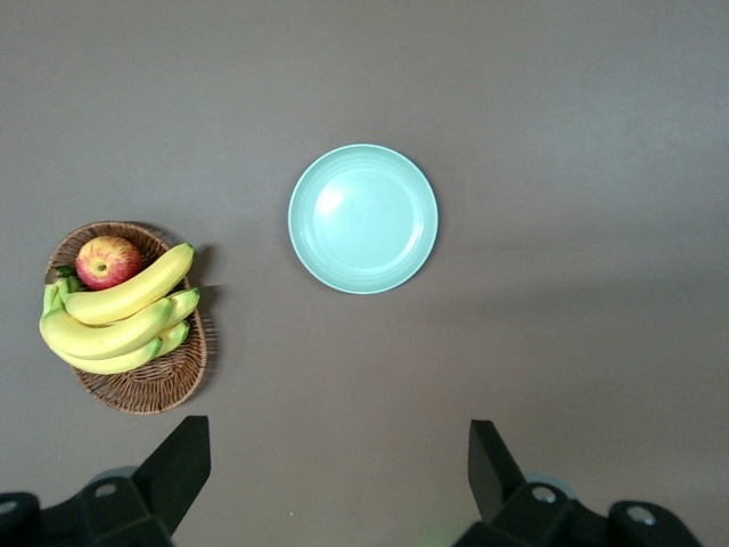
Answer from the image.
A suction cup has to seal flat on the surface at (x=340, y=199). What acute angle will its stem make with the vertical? 1 degree
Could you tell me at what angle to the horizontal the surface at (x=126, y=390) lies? 29 degrees
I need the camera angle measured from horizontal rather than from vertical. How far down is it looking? 81 degrees
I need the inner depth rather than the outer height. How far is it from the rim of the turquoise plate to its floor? 0.018 metres
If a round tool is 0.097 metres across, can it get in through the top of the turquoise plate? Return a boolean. true
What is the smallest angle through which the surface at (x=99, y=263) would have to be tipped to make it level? 8 degrees
